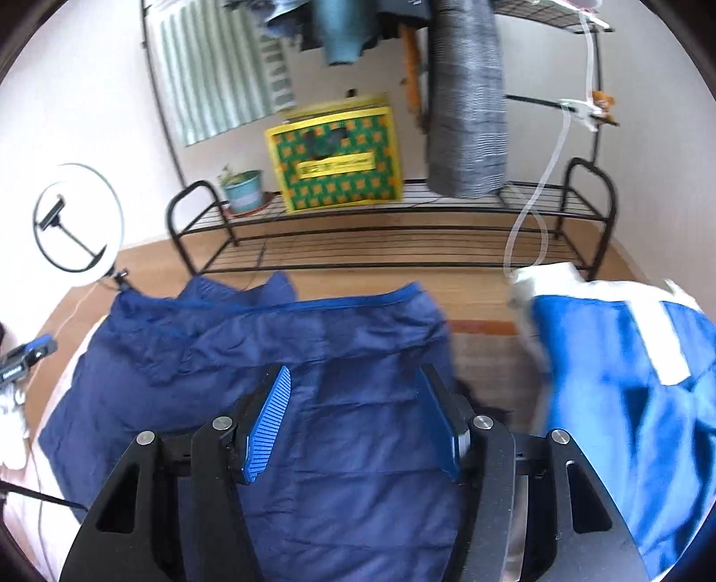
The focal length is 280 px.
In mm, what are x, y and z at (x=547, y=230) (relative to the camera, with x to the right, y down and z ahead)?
(749, -244, 887)

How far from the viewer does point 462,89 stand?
1.216 feet

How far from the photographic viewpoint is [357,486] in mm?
162

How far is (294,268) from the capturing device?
91.6cm

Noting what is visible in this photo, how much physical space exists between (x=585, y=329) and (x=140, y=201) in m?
2.09

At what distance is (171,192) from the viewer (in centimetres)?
128.7

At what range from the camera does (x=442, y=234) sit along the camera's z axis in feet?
3.11

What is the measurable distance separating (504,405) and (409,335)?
0.11 m

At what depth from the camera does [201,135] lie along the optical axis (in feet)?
2.21

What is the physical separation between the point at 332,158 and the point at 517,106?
71.6 centimetres

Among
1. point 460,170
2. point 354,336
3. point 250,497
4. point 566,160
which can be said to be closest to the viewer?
point 250,497

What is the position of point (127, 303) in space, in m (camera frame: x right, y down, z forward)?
(-0.398, 0.019, 0.354)

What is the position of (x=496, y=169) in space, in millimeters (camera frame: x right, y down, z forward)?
(319, -283, 538)

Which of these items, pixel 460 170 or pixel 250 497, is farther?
pixel 460 170

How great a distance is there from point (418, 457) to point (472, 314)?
587 mm

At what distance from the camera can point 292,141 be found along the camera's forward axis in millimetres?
623

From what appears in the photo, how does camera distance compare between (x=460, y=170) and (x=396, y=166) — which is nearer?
(x=460, y=170)

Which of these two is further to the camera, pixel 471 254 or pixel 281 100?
pixel 471 254

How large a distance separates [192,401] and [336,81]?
0.87 metres

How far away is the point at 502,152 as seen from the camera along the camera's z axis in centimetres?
53.1

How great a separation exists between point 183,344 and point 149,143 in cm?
152.6

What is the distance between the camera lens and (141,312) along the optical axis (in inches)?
14.05

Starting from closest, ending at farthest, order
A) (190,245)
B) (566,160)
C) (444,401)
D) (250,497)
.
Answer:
(444,401) → (250,497) → (566,160) → (190,245)
